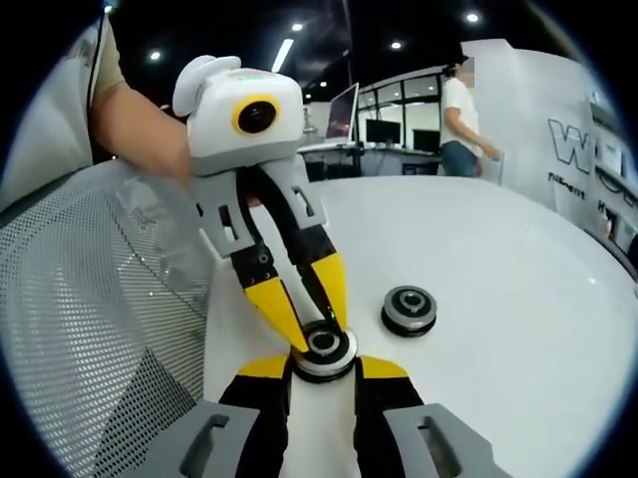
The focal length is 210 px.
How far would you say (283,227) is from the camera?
0.452 feet

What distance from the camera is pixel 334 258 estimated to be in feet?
0.424

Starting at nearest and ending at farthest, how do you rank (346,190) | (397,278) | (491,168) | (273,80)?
(273,80), (397,278), (346,190), (491,168)

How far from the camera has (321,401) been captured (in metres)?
0.103

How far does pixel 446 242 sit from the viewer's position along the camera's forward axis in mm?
261

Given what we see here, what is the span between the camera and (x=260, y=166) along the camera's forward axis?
119mm

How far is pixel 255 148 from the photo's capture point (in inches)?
3.74

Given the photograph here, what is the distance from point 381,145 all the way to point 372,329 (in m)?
2.608

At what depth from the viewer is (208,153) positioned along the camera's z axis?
0.084m

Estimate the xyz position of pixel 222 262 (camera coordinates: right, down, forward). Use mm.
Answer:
(-123, 12, 242)

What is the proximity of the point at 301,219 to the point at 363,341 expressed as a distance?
0.314 ft

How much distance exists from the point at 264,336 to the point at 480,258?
27.1 centimetres

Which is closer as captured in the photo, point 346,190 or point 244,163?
point 244,163

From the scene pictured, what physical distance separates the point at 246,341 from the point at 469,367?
167 millimetres

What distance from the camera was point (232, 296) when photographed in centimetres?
18.9

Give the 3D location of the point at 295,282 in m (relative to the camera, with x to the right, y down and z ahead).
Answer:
(-0.026, 0.030, 0.205)

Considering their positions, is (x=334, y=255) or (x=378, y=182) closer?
(x=334, y=255)

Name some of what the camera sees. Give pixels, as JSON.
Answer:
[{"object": "white mesh chair", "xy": [89, 329]}]
